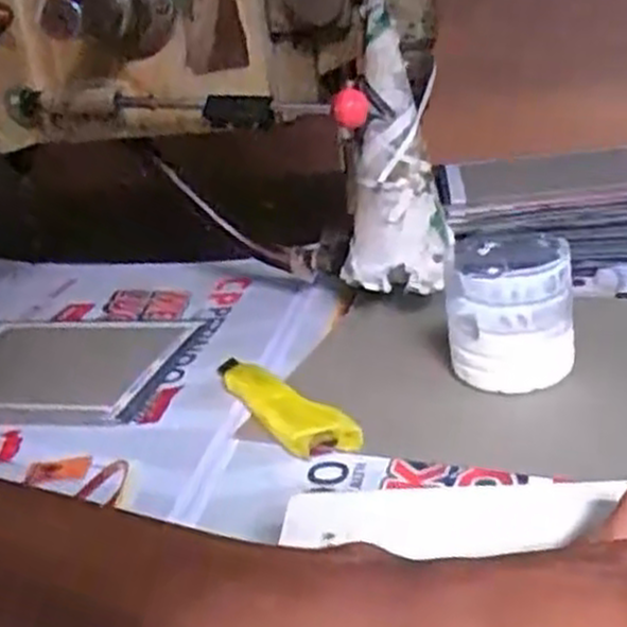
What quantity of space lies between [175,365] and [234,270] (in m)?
0.20

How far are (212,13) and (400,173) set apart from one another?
0.652ft

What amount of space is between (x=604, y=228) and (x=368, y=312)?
22.7 centimetres

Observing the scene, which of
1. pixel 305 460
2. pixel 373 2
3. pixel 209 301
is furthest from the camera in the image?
pixel 209 301

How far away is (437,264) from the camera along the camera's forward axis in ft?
2.16

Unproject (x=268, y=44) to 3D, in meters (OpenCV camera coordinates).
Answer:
(-0.035, -0.210, 0.643)

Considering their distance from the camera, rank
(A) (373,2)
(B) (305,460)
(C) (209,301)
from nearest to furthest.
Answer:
1. (B) (305,460)
2. (A) (373,2)
3. (C) (209,301)

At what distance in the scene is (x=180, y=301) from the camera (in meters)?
0.82

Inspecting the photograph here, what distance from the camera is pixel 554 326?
553mm

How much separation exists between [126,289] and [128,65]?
11.22 inches

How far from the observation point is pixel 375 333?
0.70 m

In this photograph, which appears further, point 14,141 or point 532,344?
point 14,141

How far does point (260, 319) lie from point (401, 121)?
0.22 metres

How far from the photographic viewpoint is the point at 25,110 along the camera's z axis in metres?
0.65

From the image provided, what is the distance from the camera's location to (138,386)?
2.185 feet

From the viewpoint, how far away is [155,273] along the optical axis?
0.88 metres

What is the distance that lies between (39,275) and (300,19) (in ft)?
1.44

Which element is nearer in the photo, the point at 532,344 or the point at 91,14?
the point at 532,344

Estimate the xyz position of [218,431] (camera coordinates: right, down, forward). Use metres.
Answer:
(-0.063, 0.077, 0.585)

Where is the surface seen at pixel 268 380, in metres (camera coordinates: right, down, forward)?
(-0.030, 0.045, 0.604)

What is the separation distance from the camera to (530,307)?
1.755ft

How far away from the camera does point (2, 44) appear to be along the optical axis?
0.64 m
